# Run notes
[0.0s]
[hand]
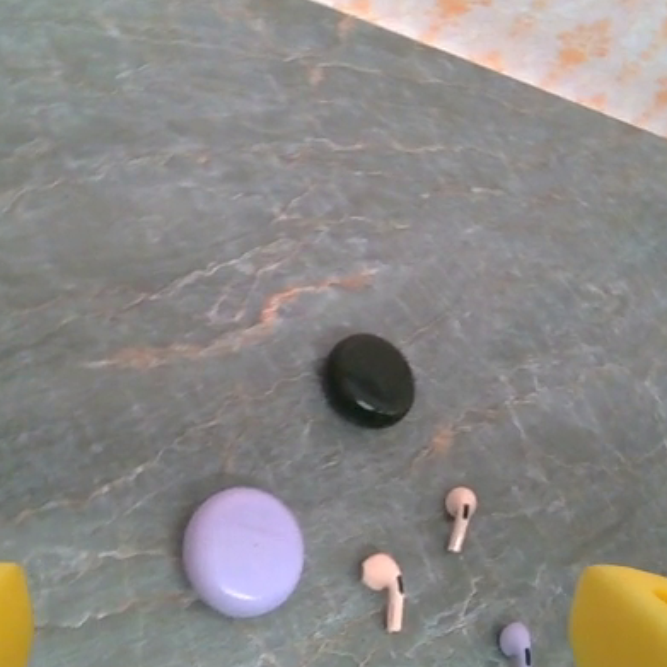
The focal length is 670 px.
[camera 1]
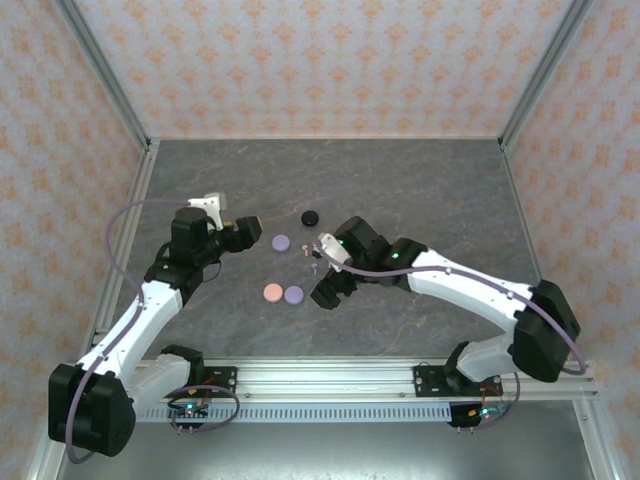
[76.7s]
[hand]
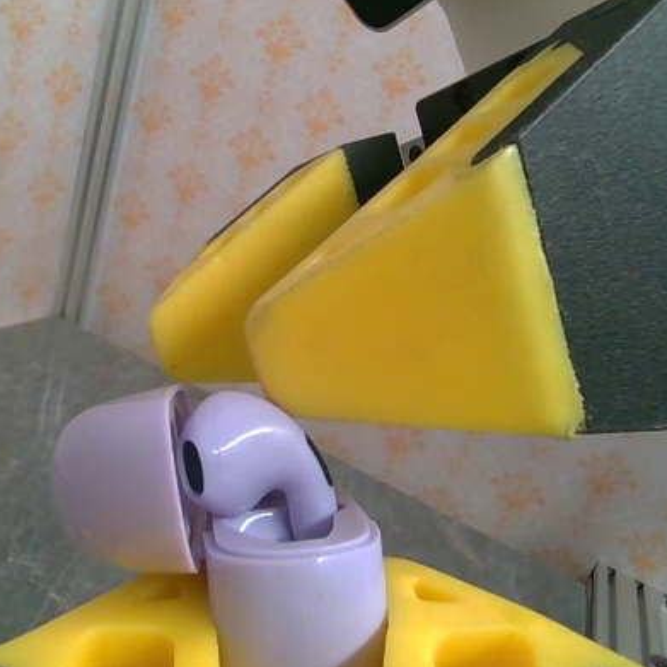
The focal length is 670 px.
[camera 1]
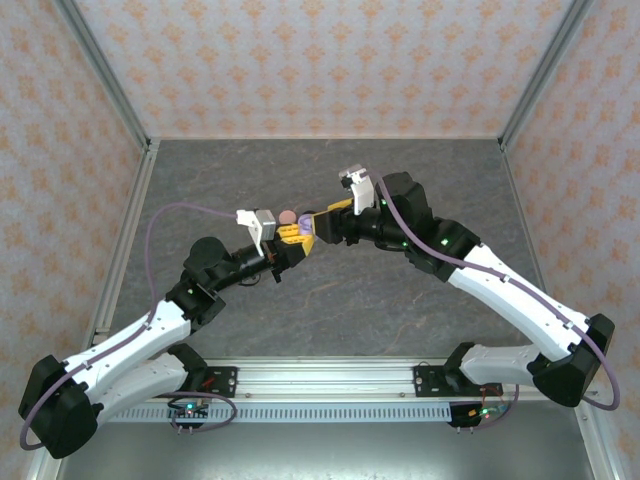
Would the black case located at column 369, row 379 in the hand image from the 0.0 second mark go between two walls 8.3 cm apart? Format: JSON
{"result": true}
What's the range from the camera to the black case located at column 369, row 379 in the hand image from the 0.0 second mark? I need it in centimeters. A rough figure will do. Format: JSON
{"result_cm": 33}
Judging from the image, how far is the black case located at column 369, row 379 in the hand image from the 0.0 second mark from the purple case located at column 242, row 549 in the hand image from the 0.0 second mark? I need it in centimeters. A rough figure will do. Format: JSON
{"result_cm": 11}
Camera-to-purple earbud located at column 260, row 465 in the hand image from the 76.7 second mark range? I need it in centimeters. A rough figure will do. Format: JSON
{"result_cm": 8}
